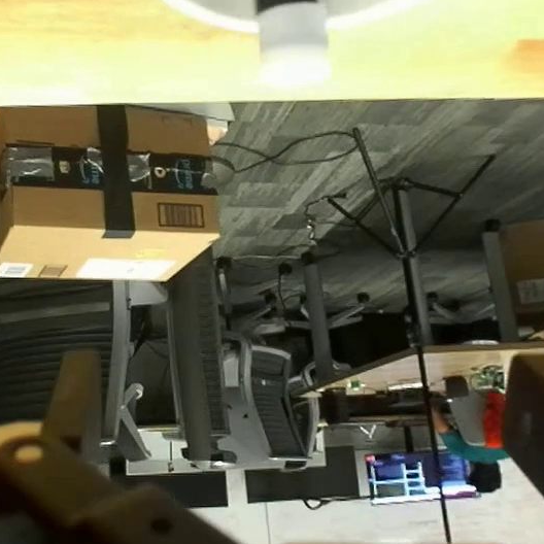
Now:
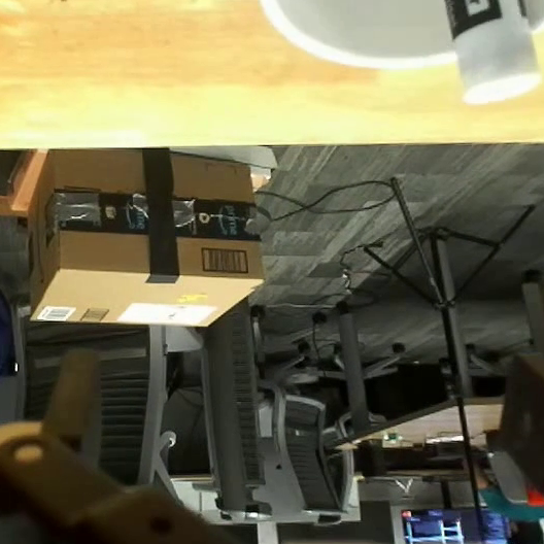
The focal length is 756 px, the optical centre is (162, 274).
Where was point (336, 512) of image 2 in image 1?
[302, 458]
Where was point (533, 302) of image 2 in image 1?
[492, 251]
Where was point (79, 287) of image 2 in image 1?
[35, 244]
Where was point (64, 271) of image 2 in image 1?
[18, 227]
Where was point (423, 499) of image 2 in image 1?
[387, 443]
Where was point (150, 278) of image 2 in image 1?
[106, 234]
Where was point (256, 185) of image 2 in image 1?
[213, 138]
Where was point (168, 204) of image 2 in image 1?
[123, 158]
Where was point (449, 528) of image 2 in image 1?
[411, 470]
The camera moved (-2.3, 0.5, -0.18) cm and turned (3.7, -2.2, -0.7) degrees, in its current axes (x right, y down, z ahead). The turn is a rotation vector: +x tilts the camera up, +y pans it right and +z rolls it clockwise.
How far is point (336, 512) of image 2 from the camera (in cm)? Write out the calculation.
Same point in image 1: (302, 458)
Lens distortion: small
Without the rotation = (302, 458) rotated by (-3.7, 2.2, 0.7) degrees = (332, 514)
Parallax in x = 332 − 336 = -4 px, too small to triangulate
Depth ≈ 362.1 cm
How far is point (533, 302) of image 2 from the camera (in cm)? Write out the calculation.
Same point in image 1: (492, 251)
Lens distortion: small
Without the rotation = (492, 251) rotated by (-3.7, 2.2, 0.7) degrees = (527, 304)
Parallax in x = 527 − 533 = -6 px, too small to triangulate
Depth ≈ 355.1 cm
